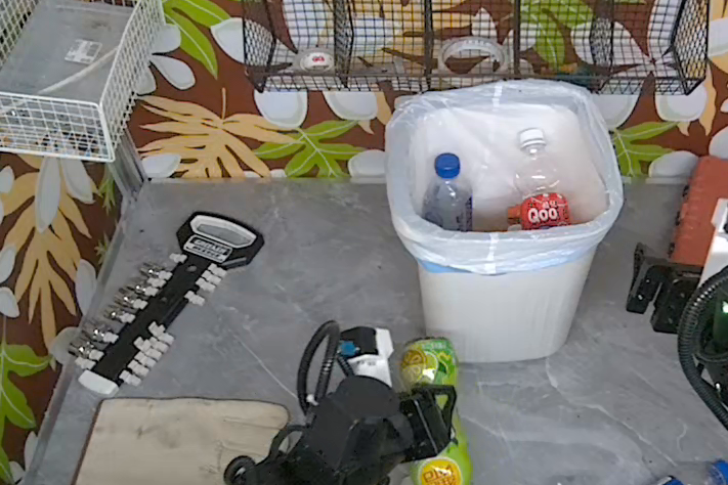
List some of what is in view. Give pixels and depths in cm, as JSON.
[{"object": "clear tape roll", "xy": [468, 51], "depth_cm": 99.7}, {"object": "black screwdriver bit holder", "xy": [113, 354], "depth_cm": 101.4}, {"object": "white wire basket", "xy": [46, 56], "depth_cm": 86.5}]
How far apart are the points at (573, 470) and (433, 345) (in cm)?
25.1
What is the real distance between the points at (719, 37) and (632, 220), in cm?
30.1
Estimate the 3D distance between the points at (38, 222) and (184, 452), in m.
0.368
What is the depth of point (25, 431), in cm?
96.5
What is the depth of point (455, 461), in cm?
79.5
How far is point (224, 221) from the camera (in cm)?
115.4
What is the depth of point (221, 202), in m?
1.212
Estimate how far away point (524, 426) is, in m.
0.964
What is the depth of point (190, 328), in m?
1.053
